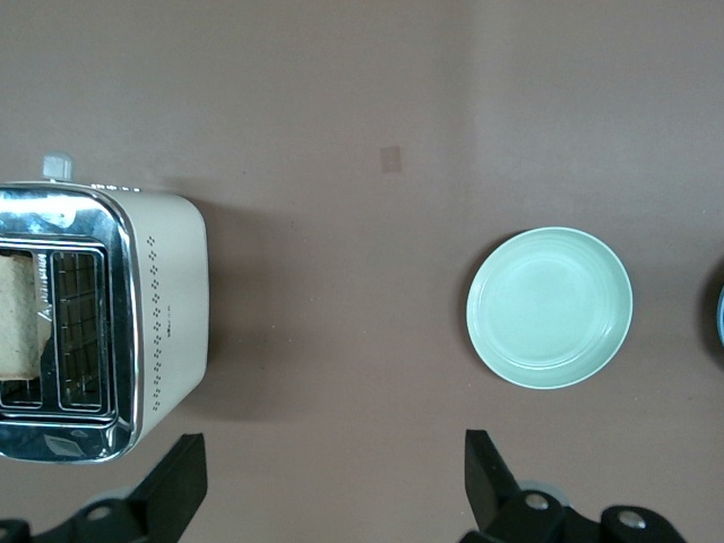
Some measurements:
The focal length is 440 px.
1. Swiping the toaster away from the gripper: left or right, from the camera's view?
left
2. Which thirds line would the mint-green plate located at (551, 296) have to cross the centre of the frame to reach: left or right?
left
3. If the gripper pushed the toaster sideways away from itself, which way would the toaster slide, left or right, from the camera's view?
left
